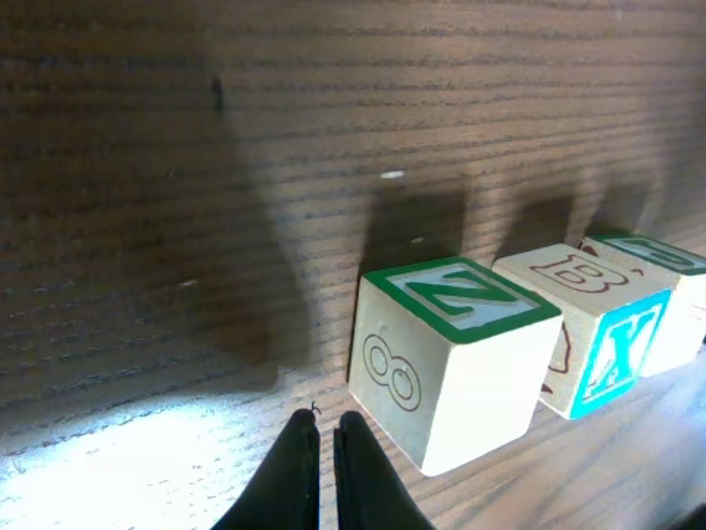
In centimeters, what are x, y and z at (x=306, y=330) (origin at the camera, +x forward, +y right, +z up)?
(10.0, -1.0, -1.4)

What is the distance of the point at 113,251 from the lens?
72 millimetres

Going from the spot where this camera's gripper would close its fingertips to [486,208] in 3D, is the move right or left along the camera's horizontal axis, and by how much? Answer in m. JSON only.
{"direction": "right", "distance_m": 0.038}

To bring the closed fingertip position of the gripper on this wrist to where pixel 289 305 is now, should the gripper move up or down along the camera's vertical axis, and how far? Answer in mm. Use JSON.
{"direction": "up", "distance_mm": 26}

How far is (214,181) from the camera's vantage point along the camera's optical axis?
0.252 ft

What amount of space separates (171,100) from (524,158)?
0.083 m

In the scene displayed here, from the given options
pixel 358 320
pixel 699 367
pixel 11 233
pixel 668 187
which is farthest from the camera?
pixel 699 367

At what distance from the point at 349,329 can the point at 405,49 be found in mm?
58

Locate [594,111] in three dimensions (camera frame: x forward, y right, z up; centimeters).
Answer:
(12.5, 6.2, 3.9)

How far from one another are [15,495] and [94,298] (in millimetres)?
39

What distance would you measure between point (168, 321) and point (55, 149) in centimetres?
3.3

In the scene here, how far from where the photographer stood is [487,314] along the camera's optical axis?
0.295ft

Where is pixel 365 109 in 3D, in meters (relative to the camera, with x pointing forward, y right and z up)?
(0.088, 0.002, 0.028)

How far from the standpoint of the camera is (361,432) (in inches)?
3.21

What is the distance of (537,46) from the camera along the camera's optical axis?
0.105 meters

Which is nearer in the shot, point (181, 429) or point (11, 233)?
point (11, 233)

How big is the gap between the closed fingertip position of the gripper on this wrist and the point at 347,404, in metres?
0.022

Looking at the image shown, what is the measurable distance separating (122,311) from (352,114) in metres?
0.052

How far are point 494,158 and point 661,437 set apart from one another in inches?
9.68

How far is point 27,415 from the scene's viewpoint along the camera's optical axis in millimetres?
74

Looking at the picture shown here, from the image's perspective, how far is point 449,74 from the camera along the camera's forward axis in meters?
0.095

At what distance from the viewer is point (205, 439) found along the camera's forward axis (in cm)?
9.7

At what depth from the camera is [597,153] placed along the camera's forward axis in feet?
0.435

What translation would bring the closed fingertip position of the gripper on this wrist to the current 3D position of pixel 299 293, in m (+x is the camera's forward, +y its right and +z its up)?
(0.000, -0.005, 0.028)

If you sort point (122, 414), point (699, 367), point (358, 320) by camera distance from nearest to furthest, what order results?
1. point (122, 414)
2. point (358, 320)
3. point (699, 367)

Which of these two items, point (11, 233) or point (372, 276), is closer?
point (11, 233)

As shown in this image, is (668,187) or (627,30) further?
(668,187)
